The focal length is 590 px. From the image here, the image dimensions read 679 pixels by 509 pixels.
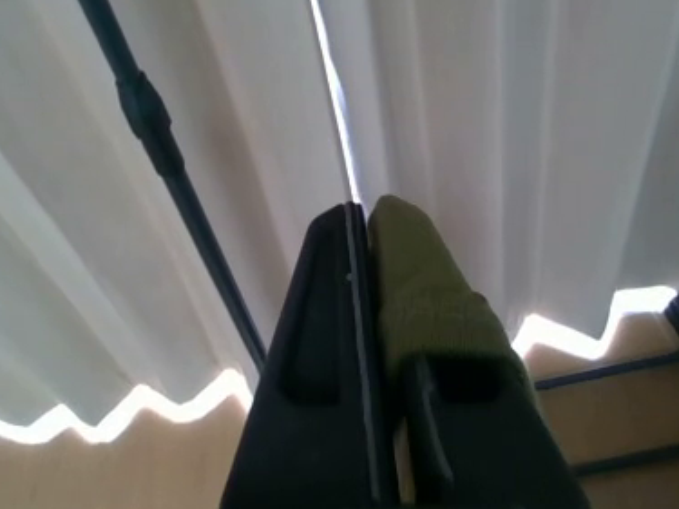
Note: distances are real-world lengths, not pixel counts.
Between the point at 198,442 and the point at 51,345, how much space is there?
1.159ft

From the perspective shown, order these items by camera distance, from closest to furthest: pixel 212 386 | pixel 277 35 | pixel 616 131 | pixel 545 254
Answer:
pixel 277 35 → pixel 616 131 → pixel 545 254 → pixel 212 386

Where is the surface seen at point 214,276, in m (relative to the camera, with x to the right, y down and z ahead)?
(-0.140, 0.024, 0.662)

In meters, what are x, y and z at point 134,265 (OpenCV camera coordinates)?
(-0.332, 0.018, 0.954)

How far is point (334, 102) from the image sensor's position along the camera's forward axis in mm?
718

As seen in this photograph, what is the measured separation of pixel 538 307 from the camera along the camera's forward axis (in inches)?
45.52

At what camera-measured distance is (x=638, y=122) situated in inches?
31.20

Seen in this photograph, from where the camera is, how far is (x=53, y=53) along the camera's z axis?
2.242ft

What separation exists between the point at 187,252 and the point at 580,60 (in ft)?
2.09

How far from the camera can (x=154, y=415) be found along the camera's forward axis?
4.172ft

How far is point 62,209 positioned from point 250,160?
273mm

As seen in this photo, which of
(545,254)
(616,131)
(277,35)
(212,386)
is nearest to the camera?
(277,35)

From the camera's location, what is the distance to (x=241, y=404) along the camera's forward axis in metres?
1.25

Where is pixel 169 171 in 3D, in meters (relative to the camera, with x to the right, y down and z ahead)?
(-0.159, -0.078, 0.551)

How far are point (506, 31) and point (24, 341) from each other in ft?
3.11

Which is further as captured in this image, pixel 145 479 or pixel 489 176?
pixel 145 479

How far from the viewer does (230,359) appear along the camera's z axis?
1218mm

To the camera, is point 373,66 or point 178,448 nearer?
point 373,66

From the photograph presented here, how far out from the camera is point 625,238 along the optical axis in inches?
38.11

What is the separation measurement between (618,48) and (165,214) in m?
0.65

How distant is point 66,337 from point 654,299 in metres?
1.15

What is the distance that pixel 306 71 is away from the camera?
689mm

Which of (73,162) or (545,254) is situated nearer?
(73,162)
